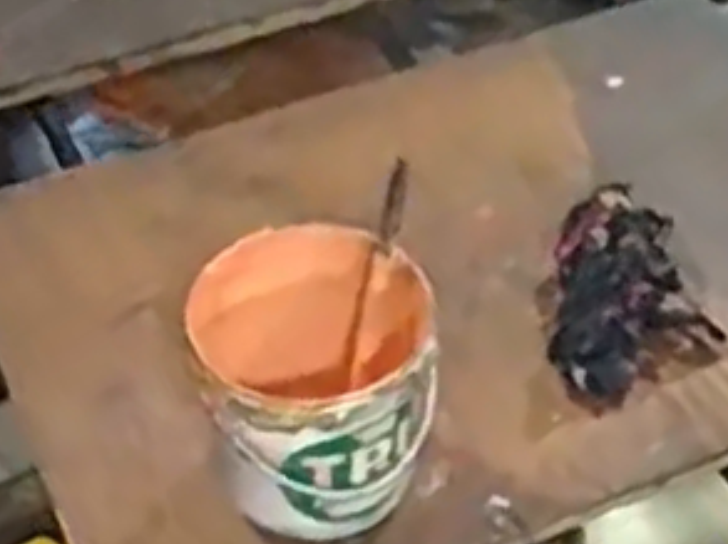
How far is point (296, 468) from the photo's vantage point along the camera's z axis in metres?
0.731

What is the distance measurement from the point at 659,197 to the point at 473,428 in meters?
0.322

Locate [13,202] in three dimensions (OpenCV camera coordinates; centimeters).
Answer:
(-23.9, -4.7, 98.1)

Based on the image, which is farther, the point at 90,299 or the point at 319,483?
the point at 90,299

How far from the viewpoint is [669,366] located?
2.848 ft

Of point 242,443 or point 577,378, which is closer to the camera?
point 242,443

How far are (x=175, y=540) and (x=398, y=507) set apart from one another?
0.411ft

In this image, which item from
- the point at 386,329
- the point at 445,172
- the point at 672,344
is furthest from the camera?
the point at 445,172

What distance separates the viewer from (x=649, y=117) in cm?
110.9

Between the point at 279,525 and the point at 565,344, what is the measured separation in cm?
20.1

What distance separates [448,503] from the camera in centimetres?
80.6

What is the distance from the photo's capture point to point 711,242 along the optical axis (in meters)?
1.050

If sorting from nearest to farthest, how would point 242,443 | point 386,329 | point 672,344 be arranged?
point 242,443
point 386,329
point 672,344

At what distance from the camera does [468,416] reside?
0.845m

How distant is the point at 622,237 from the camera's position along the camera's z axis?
892mm

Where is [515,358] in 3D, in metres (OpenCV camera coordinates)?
(0.091, 0.053, 0.871)

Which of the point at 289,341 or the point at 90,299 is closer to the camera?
the point at 289,341

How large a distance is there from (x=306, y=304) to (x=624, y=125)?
406 millimetres

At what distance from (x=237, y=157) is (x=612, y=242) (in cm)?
28.9

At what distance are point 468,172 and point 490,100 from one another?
51 millimetres

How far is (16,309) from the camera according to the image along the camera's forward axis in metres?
0.907

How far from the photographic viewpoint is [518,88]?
3.227ft

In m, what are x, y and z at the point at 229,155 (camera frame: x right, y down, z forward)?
(-0.096, -0.083, 1.035)
